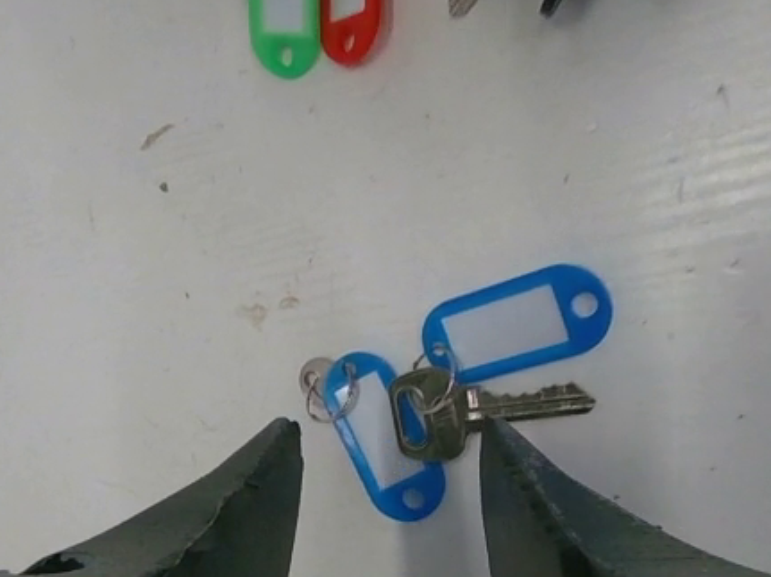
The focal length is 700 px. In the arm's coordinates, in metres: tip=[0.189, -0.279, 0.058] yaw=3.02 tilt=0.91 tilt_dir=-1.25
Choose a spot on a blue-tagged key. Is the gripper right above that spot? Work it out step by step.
Blue-tagged key: pixel (405, 486)
Going straight down, the gripper lands at: (459, 411)
Error right in the picture ≈ -0.017 m
Error up in the picture ≈ -0.023 m
Picture right, in the arm's axes = (cos(yaw), sin(yaw)) = (cos(3.02), sin(3.02)) = (-0.993, 0.121)
Picture up, in the arm's axes = (-sin(yaw), cos(yaw)) = (-0.121, -0.993)
Move = error right · picture right + error up · picture up = -0.017 · (-0.993, 0.121) + (-0.023) · (-0.121, -0.993) = (0.020, 0.021) m
Goal = tip + move = (0.189, -0.279) + (0.020, 0.021) = (0.209, -0.258) m
Distance to move = √(0.020² + 0.021²) = 0.029 m
Lined up (within 0.02 m)? 0.029 ≥ 0.02, so no
